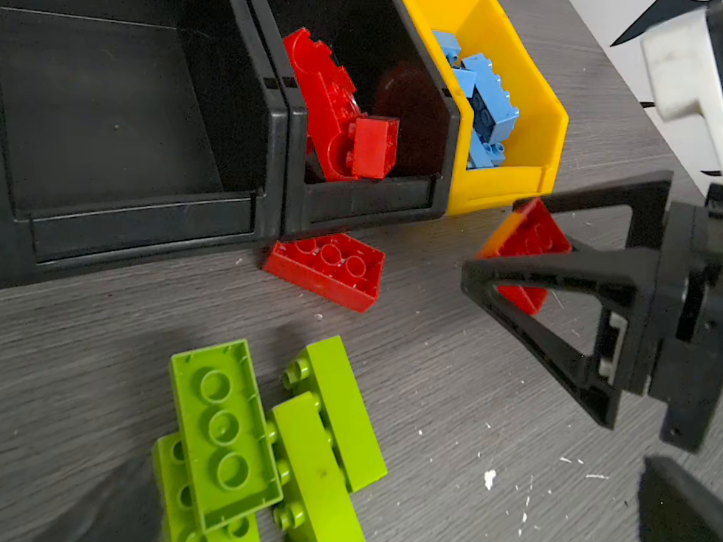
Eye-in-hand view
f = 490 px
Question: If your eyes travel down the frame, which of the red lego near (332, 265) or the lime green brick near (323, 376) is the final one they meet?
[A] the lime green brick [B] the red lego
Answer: A

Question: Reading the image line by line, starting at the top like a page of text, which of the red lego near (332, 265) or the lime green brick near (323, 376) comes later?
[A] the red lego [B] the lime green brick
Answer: B

